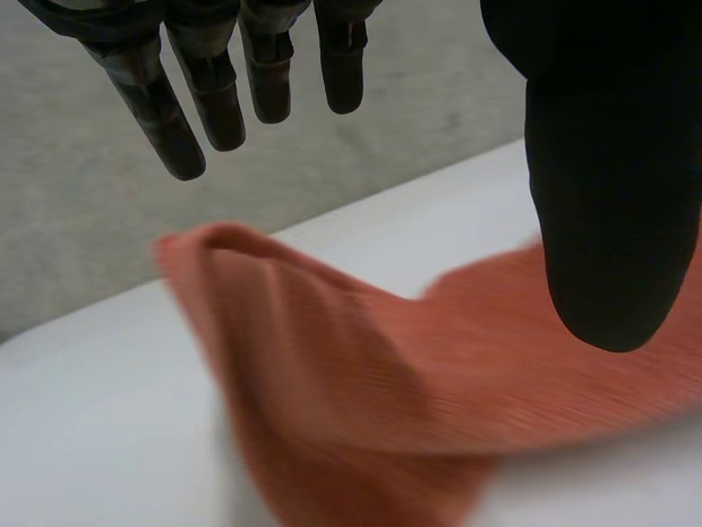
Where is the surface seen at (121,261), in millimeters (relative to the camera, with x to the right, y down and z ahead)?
(-338, -3, 655)

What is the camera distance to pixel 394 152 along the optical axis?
0.74 meters

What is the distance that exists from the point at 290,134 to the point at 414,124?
0.21 m

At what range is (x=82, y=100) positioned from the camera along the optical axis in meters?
0.58

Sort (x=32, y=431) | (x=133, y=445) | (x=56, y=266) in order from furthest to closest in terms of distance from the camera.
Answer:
(x=56, y=266)
(x=32, y=431)
(x=133, y=445)

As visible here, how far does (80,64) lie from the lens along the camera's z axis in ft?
1.88

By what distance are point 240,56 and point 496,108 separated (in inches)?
17.10

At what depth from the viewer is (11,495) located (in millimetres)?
303

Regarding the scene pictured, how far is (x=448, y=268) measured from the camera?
0.42m

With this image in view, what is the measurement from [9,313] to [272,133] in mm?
455

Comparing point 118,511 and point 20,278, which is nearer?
point 118,511

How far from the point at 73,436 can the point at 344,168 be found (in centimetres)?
51.5

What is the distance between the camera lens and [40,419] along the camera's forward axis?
15.27 inches

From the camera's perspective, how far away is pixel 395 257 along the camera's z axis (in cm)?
48.5

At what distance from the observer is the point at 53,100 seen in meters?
0.57

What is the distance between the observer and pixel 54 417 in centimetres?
38.4

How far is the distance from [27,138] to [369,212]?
463mm

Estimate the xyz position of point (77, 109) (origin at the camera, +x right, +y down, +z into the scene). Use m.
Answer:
(-0.359, -0.202, 0.585)

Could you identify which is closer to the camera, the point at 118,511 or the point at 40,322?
the point at 118,511

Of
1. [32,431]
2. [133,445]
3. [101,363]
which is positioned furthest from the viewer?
[101,363]

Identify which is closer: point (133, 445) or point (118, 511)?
point (118, 511)

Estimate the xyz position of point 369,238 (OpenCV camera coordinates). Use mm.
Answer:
(24, -31, 564)

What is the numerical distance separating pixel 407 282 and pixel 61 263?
509mm
